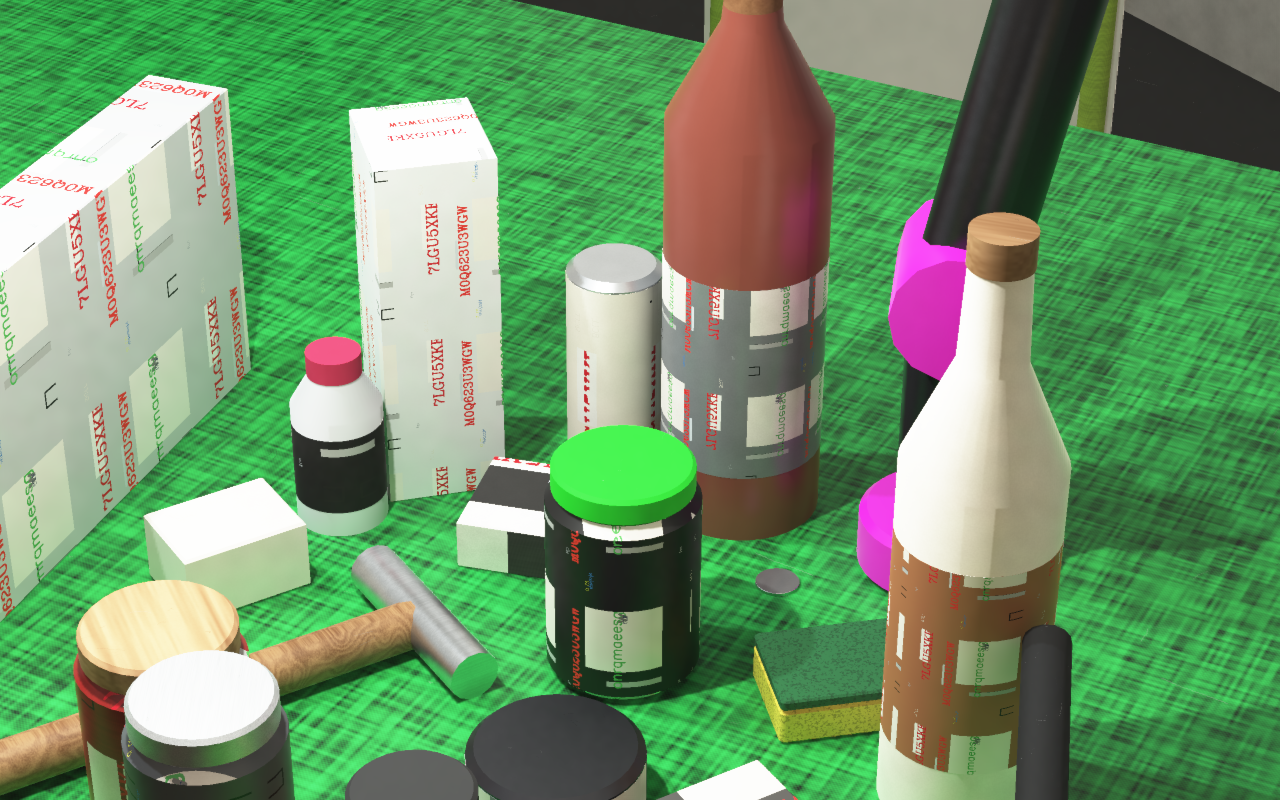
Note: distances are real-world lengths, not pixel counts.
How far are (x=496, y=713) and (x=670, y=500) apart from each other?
0.13 meters

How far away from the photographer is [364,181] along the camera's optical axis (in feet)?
4.61

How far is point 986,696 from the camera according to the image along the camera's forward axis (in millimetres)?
1190

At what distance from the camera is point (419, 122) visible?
4.645 feet

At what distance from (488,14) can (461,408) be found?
0.68 m

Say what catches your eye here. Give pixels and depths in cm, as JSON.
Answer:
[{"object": "block", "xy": [231, 543], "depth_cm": 136.9}, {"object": "box", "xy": [430, 291], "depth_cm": 141.2}]

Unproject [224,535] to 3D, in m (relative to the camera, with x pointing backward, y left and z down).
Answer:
(-1.375, 0.215, 0.070)

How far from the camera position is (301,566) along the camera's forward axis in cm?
139.7

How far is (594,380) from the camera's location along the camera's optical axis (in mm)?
1443

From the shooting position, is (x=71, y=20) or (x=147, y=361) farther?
(x=71, y=20)

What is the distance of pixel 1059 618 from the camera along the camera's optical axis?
1.38 meters

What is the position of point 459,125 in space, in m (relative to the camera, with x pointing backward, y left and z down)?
(-1.413, 0.096, -0.146)

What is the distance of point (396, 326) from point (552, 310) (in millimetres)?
254

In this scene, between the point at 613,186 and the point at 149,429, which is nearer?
the point at 149,429

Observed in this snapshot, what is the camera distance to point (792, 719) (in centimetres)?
128.6

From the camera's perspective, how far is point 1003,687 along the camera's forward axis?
1.19 meters

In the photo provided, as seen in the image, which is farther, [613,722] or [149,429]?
[149,429]

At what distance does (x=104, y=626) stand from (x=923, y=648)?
1.189 ft
